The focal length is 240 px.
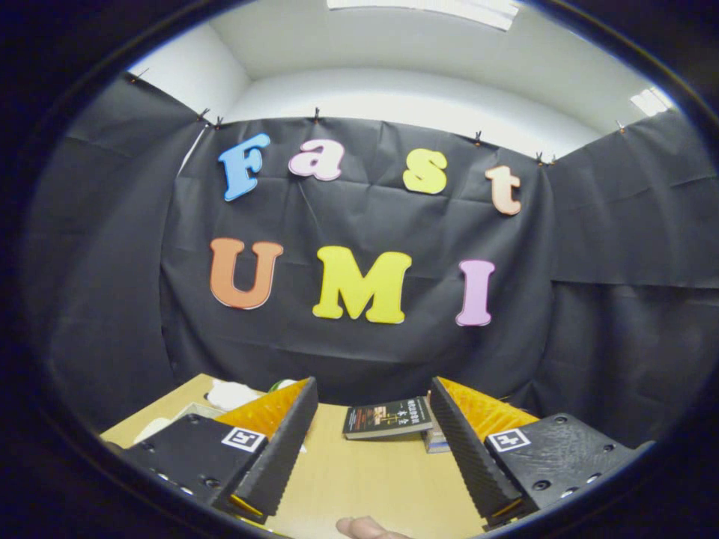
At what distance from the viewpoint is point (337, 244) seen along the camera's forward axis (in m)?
0.886

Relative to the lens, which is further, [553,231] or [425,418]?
[553,231]

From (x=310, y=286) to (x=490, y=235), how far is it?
753 mm

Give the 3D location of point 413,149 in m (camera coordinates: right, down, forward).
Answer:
(0.216, -0.596, 0.900)

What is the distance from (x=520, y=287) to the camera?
851 millimetres

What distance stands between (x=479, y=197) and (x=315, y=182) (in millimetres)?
678

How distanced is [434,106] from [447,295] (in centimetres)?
108.6

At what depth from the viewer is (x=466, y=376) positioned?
842 millimetres

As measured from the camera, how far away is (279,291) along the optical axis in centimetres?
88.0

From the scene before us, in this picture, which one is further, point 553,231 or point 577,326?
point 553,231

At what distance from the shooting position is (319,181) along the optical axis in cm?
89.6

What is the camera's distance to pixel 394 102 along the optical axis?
0.922m

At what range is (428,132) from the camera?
2.962 feet

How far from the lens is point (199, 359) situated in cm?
85.7

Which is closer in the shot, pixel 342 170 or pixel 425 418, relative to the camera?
pixel 425 418

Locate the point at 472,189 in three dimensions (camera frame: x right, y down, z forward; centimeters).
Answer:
(46.8, -39.4, 88.4)

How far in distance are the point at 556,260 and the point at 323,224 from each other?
3.352 ft

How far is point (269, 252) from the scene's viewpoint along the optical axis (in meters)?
0.890

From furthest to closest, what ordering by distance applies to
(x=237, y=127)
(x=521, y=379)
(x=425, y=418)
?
1. (x=237, y=127)
2. (x=521, y=379)
3. (x=425, y=418)

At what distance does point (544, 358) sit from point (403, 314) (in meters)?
0.719

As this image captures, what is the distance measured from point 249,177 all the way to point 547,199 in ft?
4.503

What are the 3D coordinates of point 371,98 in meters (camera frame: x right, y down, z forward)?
(0.031, -1.003, 0.925)

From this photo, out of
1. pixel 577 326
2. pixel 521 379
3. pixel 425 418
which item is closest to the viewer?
pixel 425 418
